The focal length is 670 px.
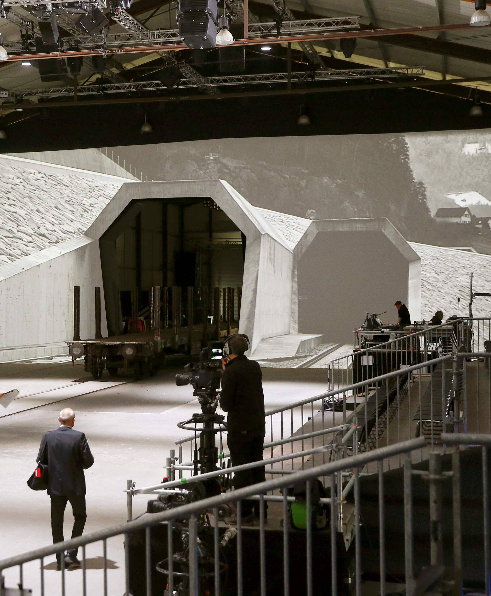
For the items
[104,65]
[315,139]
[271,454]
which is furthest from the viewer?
[315,139]

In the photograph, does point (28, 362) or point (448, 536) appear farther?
point (28, 362)

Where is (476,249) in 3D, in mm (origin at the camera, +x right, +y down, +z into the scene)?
(7462, -1556, 21719)

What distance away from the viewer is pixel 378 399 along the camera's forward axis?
977 centimetres

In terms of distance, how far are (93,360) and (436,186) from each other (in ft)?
41.2

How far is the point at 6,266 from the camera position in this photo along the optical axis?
23234 mm

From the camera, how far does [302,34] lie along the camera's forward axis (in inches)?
700

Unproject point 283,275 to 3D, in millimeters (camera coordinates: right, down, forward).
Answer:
(1345, -806, 23766)

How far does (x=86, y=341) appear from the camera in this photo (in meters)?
18.5

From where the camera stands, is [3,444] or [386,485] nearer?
[386,485]

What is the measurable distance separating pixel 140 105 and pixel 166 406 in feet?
46.1

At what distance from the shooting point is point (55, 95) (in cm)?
2309

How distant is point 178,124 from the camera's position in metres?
24.3

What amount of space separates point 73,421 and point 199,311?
2817 cm

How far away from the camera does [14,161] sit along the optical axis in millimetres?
25562

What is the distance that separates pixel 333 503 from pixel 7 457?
25.0 feet

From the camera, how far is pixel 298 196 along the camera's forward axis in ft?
77.7

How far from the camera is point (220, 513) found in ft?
18.9

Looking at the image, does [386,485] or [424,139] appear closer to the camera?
[386,485]

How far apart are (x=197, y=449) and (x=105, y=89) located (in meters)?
17.6

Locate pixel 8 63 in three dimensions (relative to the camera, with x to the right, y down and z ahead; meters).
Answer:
(-7.12, -7.05, 20.19)

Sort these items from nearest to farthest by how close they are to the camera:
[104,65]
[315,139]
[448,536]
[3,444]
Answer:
[448,536]
[3,444]
[104,65]
[315,139]

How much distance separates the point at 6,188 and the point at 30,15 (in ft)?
29.3
